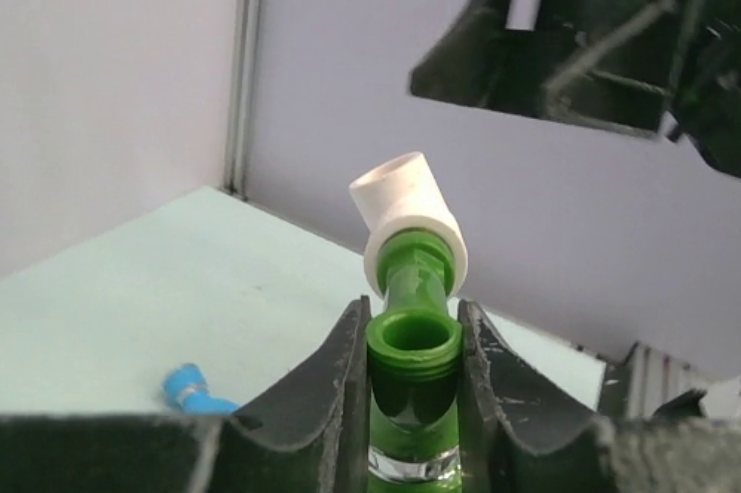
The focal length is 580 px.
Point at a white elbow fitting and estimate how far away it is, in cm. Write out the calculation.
Location: (398, 196)
Opposite edges: (370, 235), (454, 219)
Size in pixels = √((454 − 370)² + (235 − 219)²) = 86 px
Actual size ≈ 3.2 cm
Depth = focal length × actual size / size in pixels = 580 × 3.2 / 86 = 21.6 cm
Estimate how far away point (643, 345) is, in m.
0.87
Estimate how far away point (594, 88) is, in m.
0.27
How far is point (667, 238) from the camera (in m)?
0.80
